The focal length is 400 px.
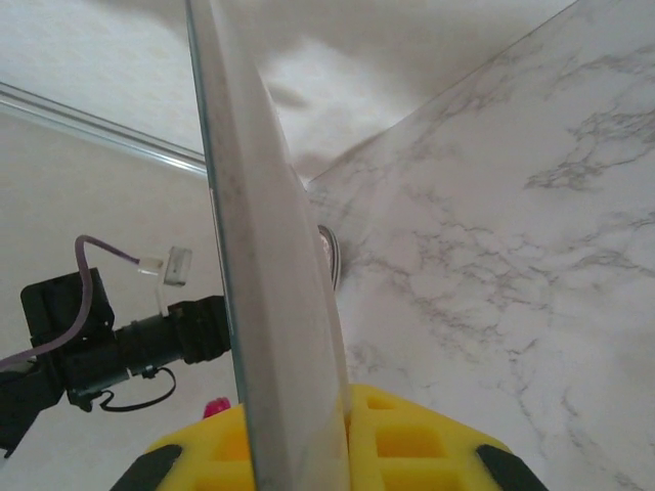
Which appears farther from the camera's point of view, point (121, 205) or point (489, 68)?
point (121, 205)

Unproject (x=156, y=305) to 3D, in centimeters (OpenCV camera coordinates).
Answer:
(-33.1, 10.9, 77.6)

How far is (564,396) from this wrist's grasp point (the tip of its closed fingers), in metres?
0.259

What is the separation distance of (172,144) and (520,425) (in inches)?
29.79

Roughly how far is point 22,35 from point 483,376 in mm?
695

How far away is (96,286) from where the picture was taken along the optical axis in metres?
0.406

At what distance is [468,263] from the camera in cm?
39.6

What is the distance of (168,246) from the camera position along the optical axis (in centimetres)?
80.0

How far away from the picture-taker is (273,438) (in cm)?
4.4

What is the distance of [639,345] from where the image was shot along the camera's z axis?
0.816ft

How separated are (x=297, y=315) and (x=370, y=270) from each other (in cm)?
49.8

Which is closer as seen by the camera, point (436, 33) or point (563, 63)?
point (563, 63)

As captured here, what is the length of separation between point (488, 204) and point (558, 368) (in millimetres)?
166

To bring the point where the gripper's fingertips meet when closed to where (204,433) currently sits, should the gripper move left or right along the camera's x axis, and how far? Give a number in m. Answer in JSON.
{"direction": "left", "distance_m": 0.021}

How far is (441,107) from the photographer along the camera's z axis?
1.654 ft

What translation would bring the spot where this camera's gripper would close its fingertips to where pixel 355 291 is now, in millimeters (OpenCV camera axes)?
(40, 24, 483)

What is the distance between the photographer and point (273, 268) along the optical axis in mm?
56

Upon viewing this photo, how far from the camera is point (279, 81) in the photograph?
0.543 m

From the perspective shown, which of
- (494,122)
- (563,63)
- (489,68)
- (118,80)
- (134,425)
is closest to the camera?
(563,63)

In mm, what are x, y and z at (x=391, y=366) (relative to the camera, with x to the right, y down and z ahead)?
(73, 134, 458)

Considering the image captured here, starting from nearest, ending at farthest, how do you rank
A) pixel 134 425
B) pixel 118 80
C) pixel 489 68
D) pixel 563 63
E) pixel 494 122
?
pixel 563 63
pixel 494 122
pixel 489 68
pixel 118 80
pixel 134 425

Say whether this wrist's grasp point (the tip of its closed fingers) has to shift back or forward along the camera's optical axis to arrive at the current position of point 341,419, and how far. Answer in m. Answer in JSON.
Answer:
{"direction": "back", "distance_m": 0.024}

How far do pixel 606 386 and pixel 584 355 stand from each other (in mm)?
23

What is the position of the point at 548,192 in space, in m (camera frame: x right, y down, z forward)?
(0.185, -0.047, 0.335)

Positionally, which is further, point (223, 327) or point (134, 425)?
point (134, 425)

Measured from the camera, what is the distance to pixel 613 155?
0.963 feet

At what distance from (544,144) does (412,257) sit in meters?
0.185
